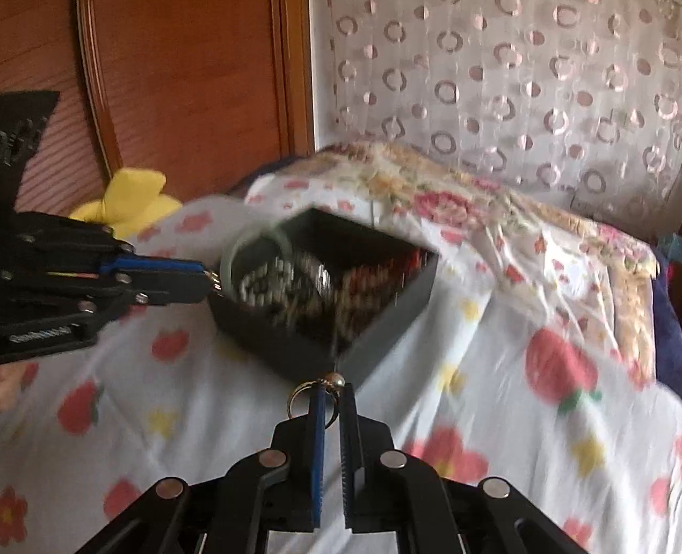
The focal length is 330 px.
For the open black box seen at 388,321 versus the spot at pixel 258,298, the deeper object is the spot at pixel 258,298.
The distance from the camera to the spot at pixel 237,392 is 0.21 meters.
The camera sees the spot at pixel 234,286 at a depth of 0.25 meters.
Depth comparison of the spot at pixel 374,117 and the flowered bed sheet seen at 495,380: the farther is the spot at pixel 374,117.
From the lens, the spot at pixel 483,222 is about 0.93 meters away.
The actual distance between the flowered bed sheet seen at 495,380 and the spot at pixel 234,286 is close to 0.21 meters.
For the spot at pixel 258,473 versus the spot at pixel 330,461, closer to the camera is the spot at pixel 258,473.
Measured in 3D, the distance from the spot at pixel 237,392 to the open black box seen at 388,321 is 0.11 meters.
